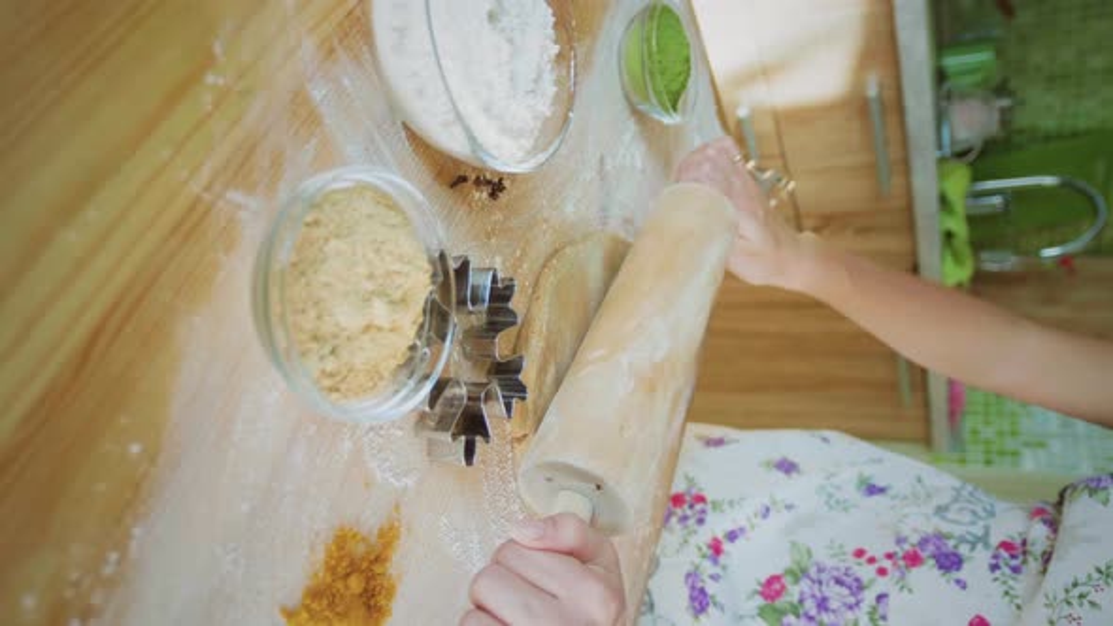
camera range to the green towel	151.3cm
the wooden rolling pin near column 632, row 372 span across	8.0cm
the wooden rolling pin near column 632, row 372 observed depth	66.9cm
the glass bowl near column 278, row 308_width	13.0cm
